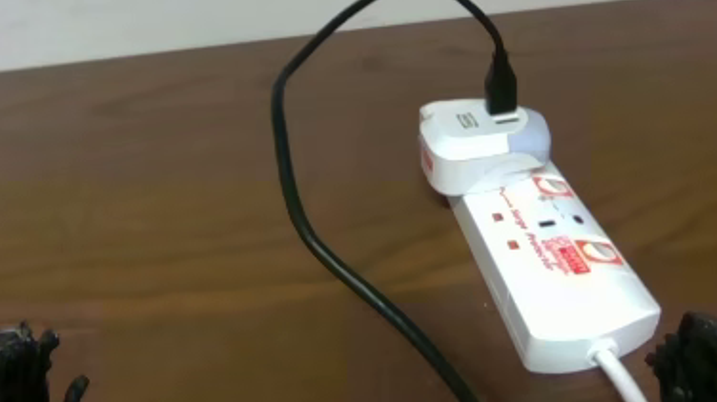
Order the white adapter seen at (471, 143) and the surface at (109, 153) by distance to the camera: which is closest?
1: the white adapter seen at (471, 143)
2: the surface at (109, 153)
1: the white adapter seen at (471, 143)
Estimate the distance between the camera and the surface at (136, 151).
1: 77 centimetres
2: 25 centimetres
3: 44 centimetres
3: 44 centimetres
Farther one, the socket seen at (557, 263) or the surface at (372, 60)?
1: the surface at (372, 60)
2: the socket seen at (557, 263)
1: the surface at (372, 60)
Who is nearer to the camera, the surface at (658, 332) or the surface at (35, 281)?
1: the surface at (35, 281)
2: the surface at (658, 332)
2: the surface at (658, 332)
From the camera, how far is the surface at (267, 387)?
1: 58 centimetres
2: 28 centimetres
2: 28 centimetres
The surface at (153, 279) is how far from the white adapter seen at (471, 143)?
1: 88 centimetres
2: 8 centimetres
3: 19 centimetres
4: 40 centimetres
3: 19 centimetres
